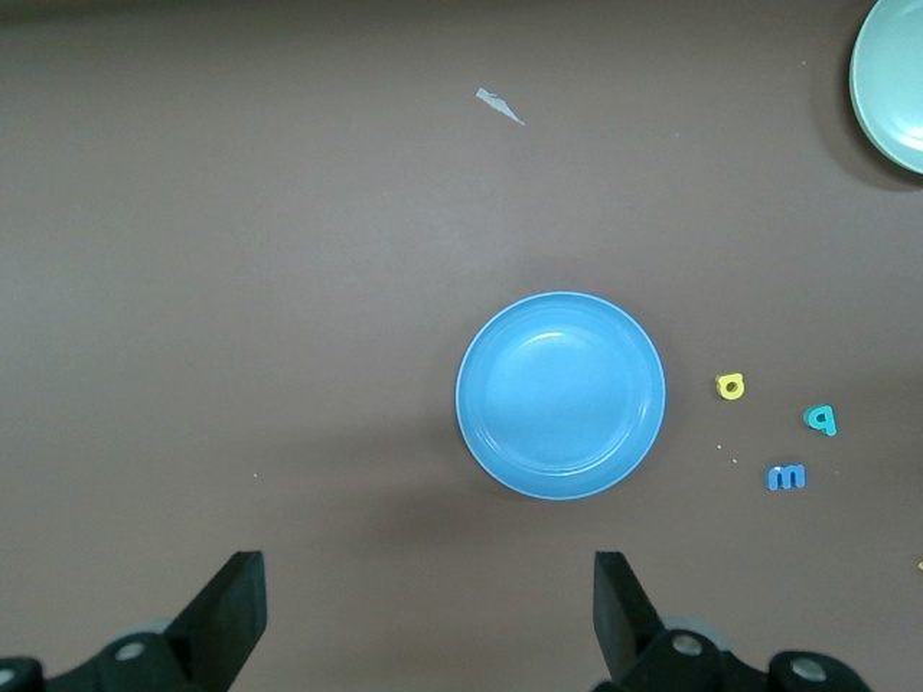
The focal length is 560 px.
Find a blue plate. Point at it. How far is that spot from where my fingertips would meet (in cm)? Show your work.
Where the fingertips would meet: pixel (430, 563), depth ≈ 16.4 cm
Blue plate: pixel (563, 388), depth ≈ 54.2 cm
Ahead = object depth − fingertip depth = 54.2 − 16.4 = 37.8 cm
Right of the fingertips ≈ 10.4 cm
Down from the fingertips ≈ -2.7 cm
Distance = √(ahead² + right² + down²) = √(37.8² + 10.4² + (-2.7)²) = 39.3 cm
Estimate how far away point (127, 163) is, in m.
0.524
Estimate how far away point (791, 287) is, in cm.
54.5
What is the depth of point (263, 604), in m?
0.154
